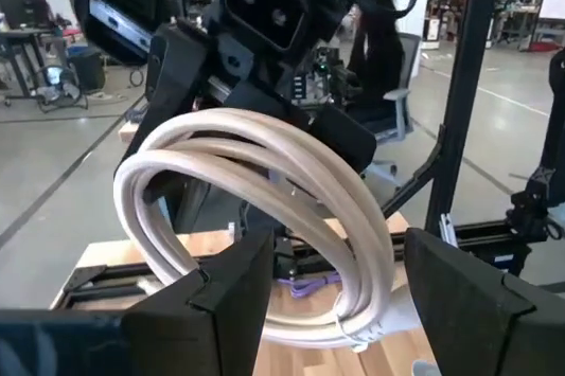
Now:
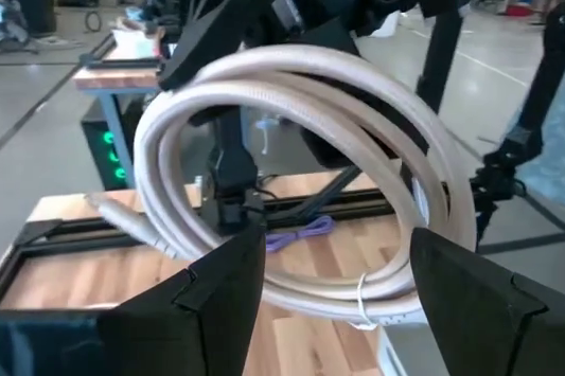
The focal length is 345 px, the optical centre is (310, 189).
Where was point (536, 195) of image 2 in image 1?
out of view
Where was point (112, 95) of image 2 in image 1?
hidden
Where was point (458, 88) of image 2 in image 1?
[485, 125]
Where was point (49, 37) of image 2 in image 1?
[97, 93]
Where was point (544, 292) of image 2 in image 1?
on the gripper
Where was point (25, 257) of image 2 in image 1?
[74, 302]
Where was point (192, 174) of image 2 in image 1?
[226, 221]
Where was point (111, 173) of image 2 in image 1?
hidden
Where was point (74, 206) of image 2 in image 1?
[118, 252]
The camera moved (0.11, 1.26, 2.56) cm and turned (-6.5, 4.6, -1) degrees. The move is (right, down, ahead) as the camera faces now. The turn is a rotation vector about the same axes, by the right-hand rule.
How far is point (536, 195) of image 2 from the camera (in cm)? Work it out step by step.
Same point in image 1: out of view, so can't triangulate
Estimated depth ≈ 230.0 cm
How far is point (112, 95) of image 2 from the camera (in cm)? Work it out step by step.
Same point in image 1: hidden, so can't triangulate
Estimated depth ≈ 150.6 cm
